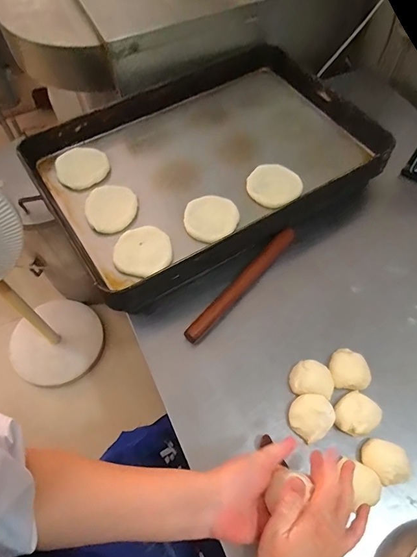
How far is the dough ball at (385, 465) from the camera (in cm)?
50.2
